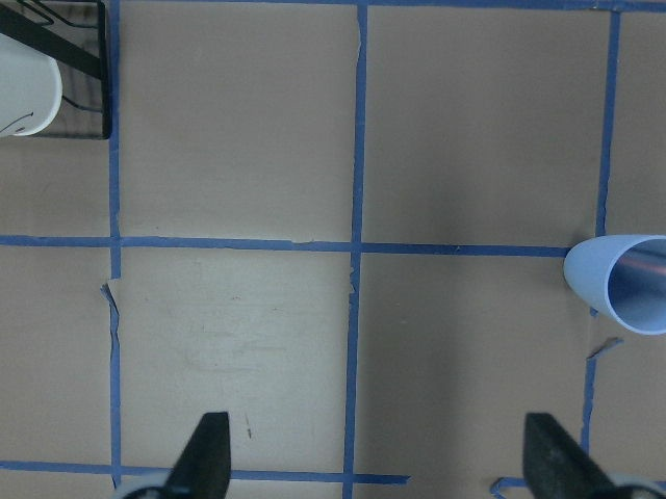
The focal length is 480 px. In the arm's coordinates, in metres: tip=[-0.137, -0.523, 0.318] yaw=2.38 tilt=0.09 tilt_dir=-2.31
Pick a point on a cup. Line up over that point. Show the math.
Cup: pixel (605, 262)
Going straight down, the gripper lands at: (352, 300)
Offset right in the picture ≈ 0.198 m
Offset up in the picture ≈ 0.039 m
Picture right, in the arm's axes = (cos(yaw), sin(yaw)) = (cos(2.38), sin(2.38)) = (-0.724, 0.690)
Picture up, in the arm's axes = (-sin(yaw), cos(yaw)) = (-0.690, -0.724)
Move = offset right × picture right + offset up × picture up = 0.198 × (-0.724, 0.690) + 0.039 × (-0.690, -0.724) = (-0.170, 0.108) m
Goal = tip + move = (-0.137, -0.523) + (-0.170, 0.108) = (-0.307, -0.415) m
Distance to move = √((-0.170)² + 0.108²) = 0.201 m
Lined up already (within 0.02 m)? 0.201 ≥ 0.02, so no
